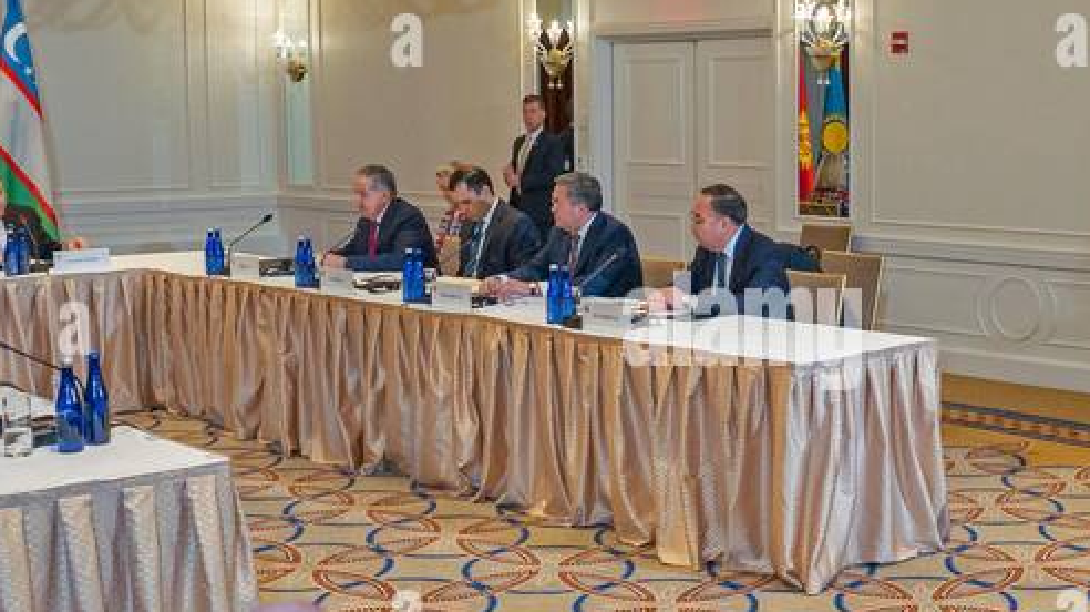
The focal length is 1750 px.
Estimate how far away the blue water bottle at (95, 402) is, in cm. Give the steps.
Opposite edges: (93, 348), (100, 444)
True size: about 24.9 cm
Size in pixels = sqrt((100 - 93)^2 + (444 - 348)^2) = 96 px
Depth = focal length * true size / size in pixels = 1750 * 24.9 / 96 = 453.9 cm
